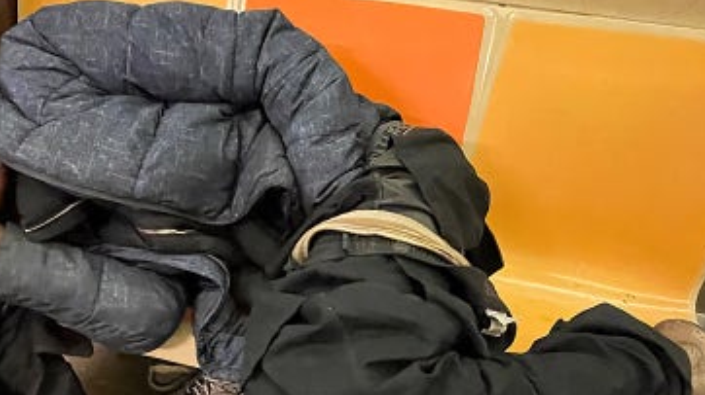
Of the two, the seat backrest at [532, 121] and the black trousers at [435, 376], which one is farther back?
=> seat backrest
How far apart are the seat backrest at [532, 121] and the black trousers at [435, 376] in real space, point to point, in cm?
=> 54.3
